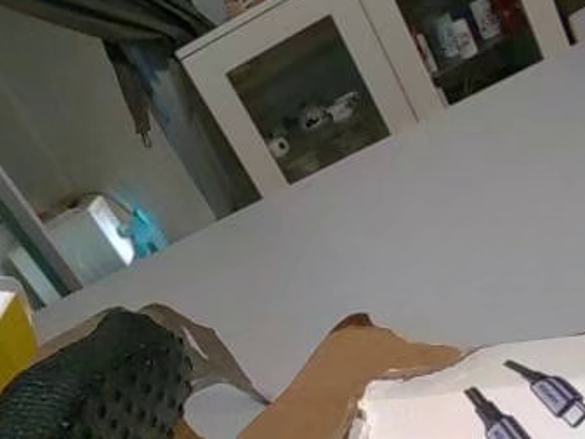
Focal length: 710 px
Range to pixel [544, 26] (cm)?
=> 134.4
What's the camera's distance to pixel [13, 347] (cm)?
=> 27.6
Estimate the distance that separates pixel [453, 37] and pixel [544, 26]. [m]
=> 0.174
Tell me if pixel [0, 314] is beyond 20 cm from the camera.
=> yes
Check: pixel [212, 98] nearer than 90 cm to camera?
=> no
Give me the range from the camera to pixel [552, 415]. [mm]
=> 145
